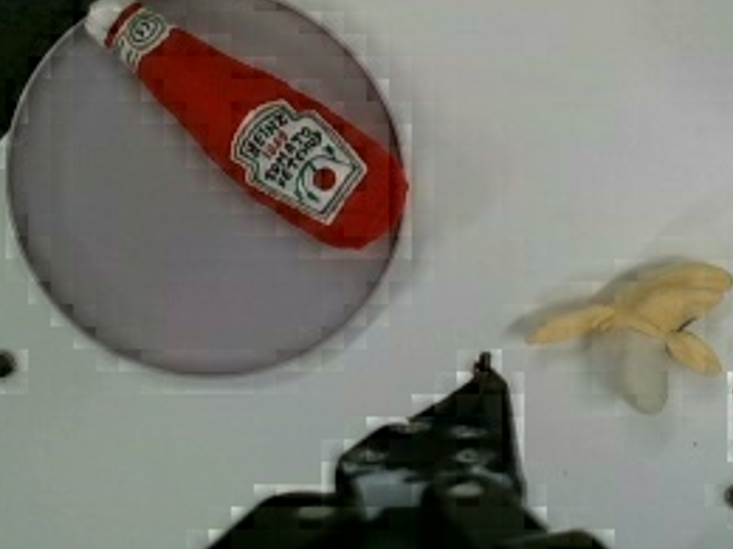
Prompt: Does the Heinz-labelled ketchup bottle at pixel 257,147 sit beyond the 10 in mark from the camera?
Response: Yes.

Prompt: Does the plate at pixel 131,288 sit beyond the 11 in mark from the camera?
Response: Yes.

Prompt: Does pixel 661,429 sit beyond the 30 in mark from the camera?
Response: No.

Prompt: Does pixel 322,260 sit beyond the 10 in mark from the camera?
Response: Yes.

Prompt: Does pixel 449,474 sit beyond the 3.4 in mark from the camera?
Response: Yes.

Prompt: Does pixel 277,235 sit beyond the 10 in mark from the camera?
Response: Yes.

